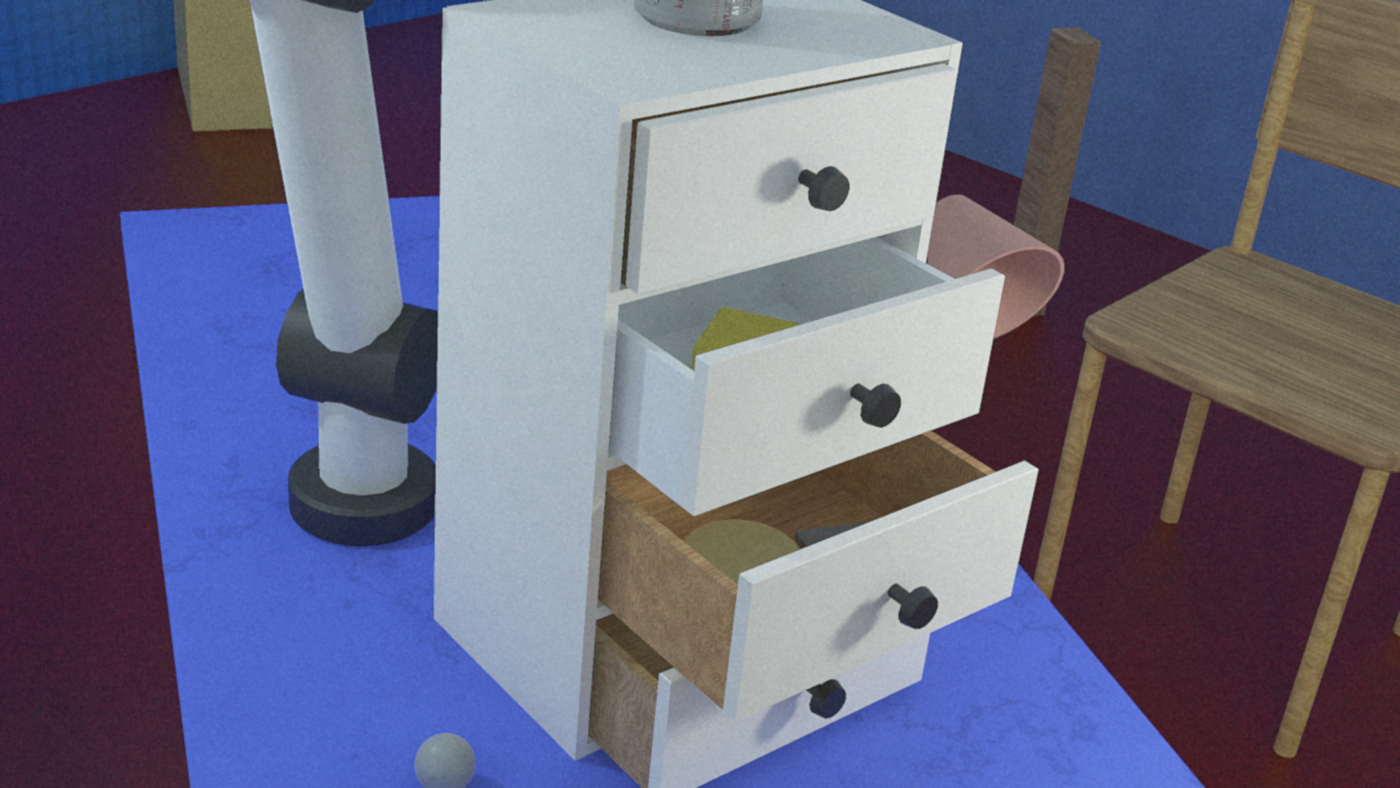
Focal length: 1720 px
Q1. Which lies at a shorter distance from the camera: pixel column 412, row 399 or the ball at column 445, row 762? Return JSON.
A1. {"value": "ball at column 445, row 762"}

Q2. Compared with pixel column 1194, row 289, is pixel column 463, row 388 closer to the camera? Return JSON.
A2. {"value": true}

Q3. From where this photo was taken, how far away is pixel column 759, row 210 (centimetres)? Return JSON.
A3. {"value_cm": 103}

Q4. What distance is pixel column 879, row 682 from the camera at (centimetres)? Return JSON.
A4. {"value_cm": 123}

